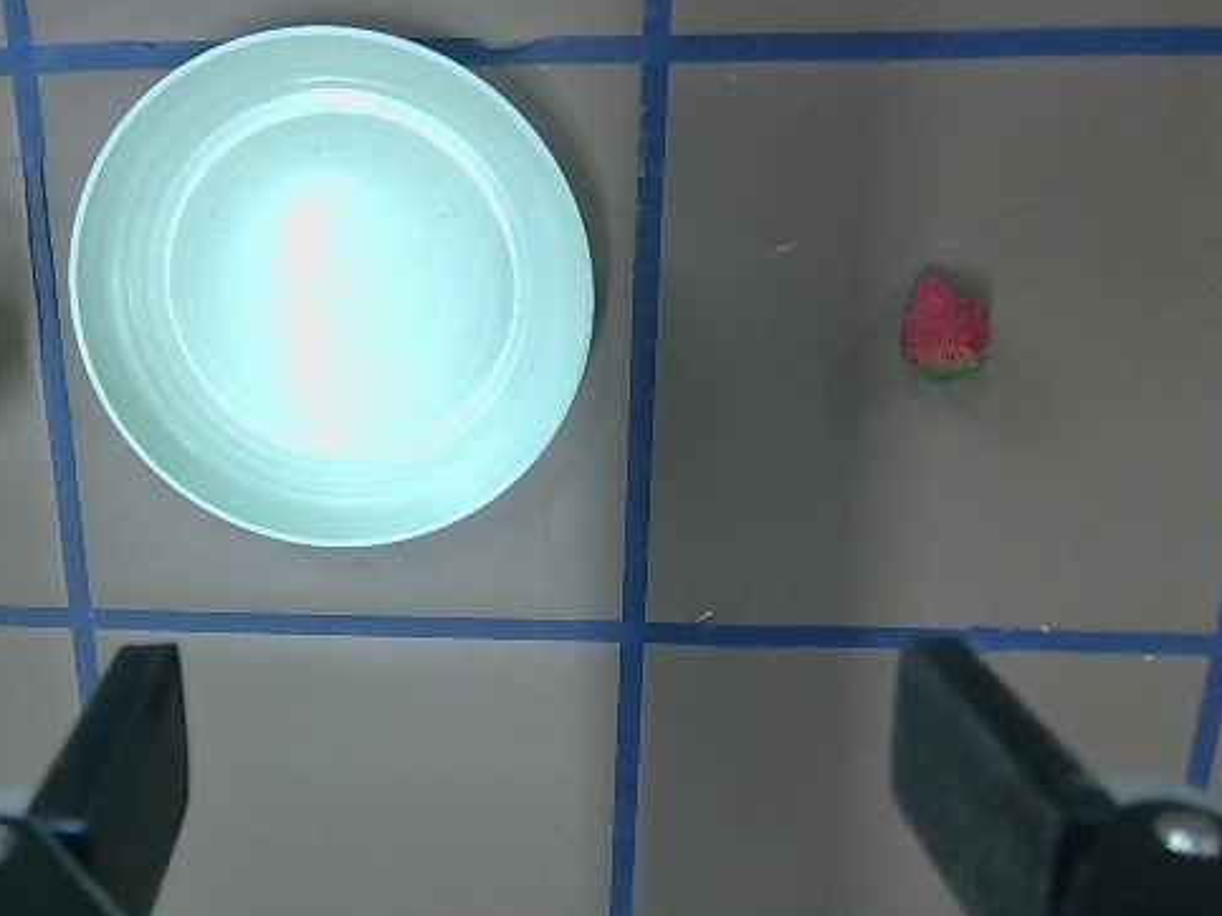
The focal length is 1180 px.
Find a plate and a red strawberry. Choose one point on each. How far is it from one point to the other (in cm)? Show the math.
Plate: pixel (335, 284), depth: about 45.9 cm
Red strawberry: pixel (947, 330), depth: about 42.5 cm
Gap across the image: about 22.4 cm
Depth gap = 45.9 - 42.5 = 3.4 cm
Distance = sqrt(gap across the image^2 + depth gap^2) = sqrt(22.4^2 + 3.4^2) = 22.7 cm
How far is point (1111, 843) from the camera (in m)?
0.10
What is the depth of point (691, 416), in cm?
46.8
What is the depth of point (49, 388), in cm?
48.6
